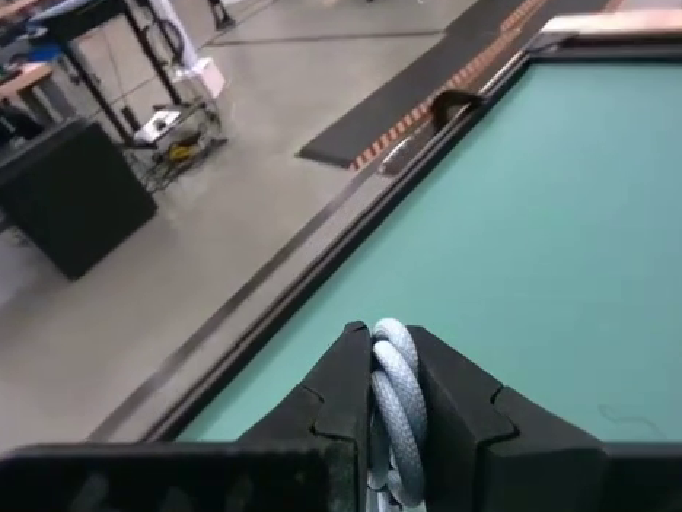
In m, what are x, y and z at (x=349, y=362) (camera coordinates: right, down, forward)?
(0.001, 0.019, 0.083)

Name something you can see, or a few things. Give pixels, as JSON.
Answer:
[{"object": "pale silvery-blue cable", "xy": [395, 397]}]

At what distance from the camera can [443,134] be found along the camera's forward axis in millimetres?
613

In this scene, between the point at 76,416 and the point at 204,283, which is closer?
the point at 76,416

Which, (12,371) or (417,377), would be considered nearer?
(417,377)

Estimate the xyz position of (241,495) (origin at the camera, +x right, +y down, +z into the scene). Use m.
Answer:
(-0.007, 0.018, 0.035)

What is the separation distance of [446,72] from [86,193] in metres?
1.99

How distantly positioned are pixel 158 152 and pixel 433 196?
2671mm

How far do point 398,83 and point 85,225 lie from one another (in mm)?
1844

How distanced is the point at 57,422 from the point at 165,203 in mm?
1316

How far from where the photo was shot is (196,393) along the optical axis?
1.378 ft

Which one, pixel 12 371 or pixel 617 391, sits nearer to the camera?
pixel 617 391

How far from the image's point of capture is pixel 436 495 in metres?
0.07

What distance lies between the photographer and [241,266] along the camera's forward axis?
1970 mm

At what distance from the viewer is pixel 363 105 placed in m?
2.67

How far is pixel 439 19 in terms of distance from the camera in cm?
331.7

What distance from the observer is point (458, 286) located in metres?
0.43

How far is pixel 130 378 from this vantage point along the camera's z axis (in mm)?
1696
